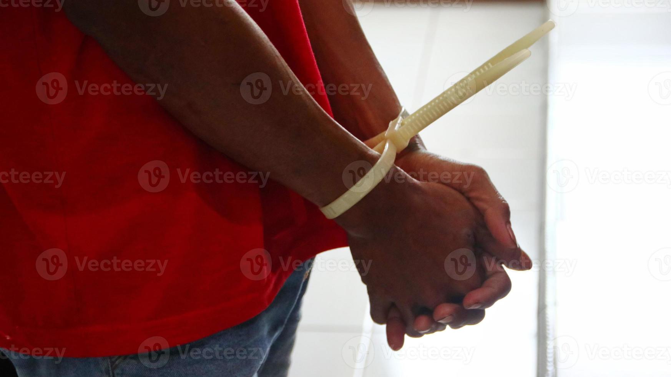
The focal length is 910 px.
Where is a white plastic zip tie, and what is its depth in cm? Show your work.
Position in the image: (431, 115)
Endpoints: (323, 209), (550, 20)
Apparent span = sqrt((550 - 323)^2 + (209 - 20)^2) = 295 px
Real span ≈ 22.5 cm
Depth = focal length * real span / apparent span = 910 * 22.5 / 295 = 69.4 cm
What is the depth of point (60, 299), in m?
0.556
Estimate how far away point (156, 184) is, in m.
0.565
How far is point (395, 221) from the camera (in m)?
0.643
